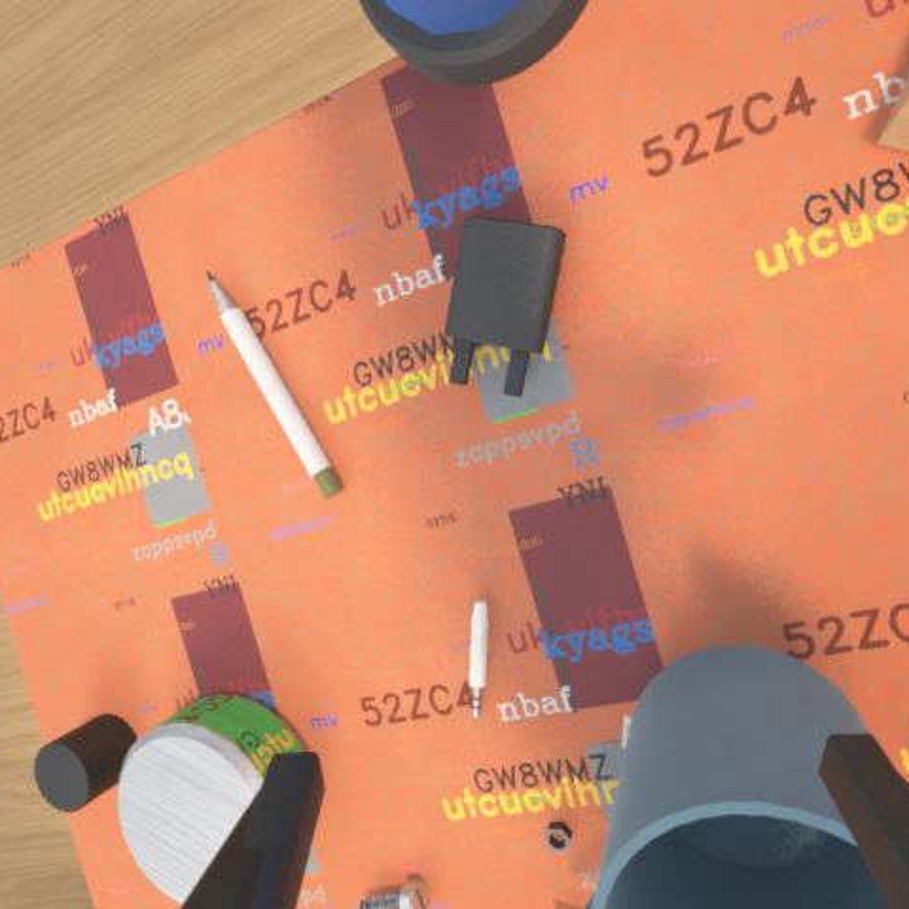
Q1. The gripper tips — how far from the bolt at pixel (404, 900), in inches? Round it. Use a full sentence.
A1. The distance separating the bolt at pixel (404, 900) from the fingertips is 9 inches.

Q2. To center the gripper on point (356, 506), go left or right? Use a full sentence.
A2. Compared with the jaws, point (356, 506) is off to the left.

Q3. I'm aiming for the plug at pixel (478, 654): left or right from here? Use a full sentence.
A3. In this image, the plug at pixel (478, 654) sits on the gripper's left.

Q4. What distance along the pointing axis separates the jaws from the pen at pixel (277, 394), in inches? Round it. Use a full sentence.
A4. Depth-wise, along the approach, the pen at pixel (277, 394) lies in front of the fingers by 8 inches.

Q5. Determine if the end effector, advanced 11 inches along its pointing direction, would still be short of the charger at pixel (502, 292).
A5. Nope.

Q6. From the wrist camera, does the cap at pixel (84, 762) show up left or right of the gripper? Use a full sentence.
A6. To center on the cap at pixel (84, 762), the arm must translate left.

